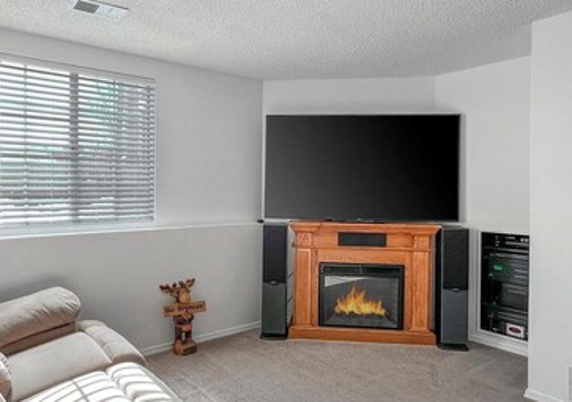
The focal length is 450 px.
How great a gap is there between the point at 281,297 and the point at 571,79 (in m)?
2.76

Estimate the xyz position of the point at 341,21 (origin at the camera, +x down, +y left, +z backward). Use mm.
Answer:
(-1188, -362, -3191)

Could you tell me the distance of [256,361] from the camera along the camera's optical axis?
11.7 ft

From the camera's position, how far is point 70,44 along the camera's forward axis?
355 centimetres

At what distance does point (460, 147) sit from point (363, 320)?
193 centimetres

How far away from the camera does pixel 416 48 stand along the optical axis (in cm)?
379

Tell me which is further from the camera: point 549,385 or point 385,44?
point 385,44

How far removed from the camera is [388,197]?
14.5ft

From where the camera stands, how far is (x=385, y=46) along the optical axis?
3740 mm

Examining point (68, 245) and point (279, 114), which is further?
point (279, 114)

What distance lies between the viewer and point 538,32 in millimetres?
3194

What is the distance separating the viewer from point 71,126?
3577 mm

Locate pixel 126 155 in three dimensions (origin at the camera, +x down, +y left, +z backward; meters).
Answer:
(-0.38, 1.38, -3.89)

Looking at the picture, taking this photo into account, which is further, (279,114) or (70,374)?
(279,114)

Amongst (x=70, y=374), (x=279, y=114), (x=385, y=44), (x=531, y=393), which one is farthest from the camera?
(x=279, y=114)

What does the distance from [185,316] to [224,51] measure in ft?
7.29

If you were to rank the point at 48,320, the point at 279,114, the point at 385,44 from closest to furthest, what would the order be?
1. the point at 48,320
2. the point at 385,44
3. the point at 279,114

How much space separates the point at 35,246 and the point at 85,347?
3.82 feet

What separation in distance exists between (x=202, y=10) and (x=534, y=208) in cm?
255

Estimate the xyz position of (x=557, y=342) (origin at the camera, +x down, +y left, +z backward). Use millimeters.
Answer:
(944, -1778, -2962)

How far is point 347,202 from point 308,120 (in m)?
0.90

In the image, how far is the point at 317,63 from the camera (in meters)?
4.19

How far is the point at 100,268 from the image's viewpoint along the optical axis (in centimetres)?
347
